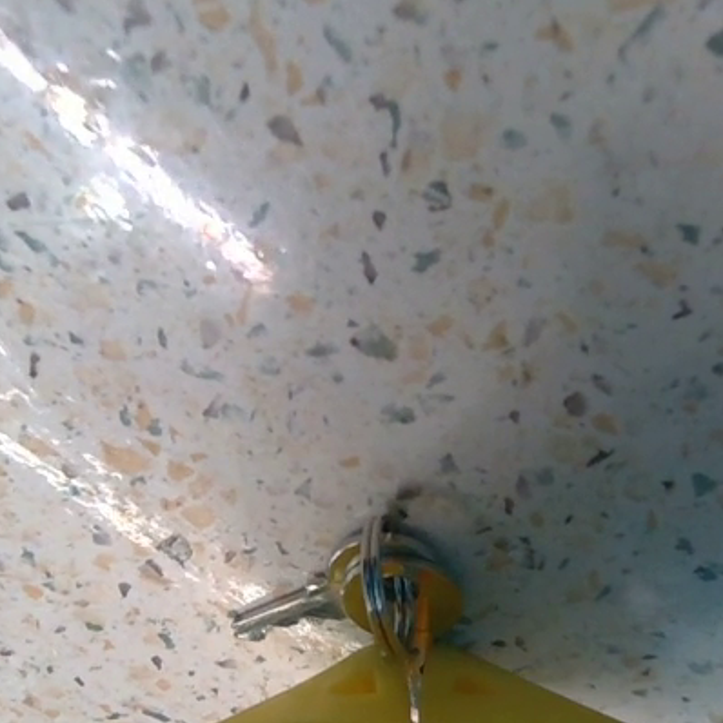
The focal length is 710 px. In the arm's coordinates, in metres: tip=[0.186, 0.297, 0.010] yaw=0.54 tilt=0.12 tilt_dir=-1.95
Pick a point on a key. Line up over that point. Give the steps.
Key: pixel (280, 611)
Going straight down, the gripper lands at: (417, 676)
Error right in the picture ≈ -0.017 m
Error up in the picture ≈ 0.012 m
Picture right, in the arm's axes = (cos(yaw), sin(yaw)) = (cos(0.54), sin(0.54)) = (0.858, 0.514)
Picture up, in the arm's axes = (-sin(yaw), cos(yaw)) = (-0.514, 0.858)
Move = error right × picture right + error up × picture up = -0.017 × (0.858, 0.514) + 0.012 × (-0.514, 0.858) = (-0.021, 0.002) m
Target = tip + move = (0.186, 0.297) + (-0.021, 0.002) = (0.165, 0.299) m
Length of the move = √((-0.021)² + 0.002²) = 0.021 m
Lined up before the move (within 0.02 m)? 0.021 ≥ 0.02, so no
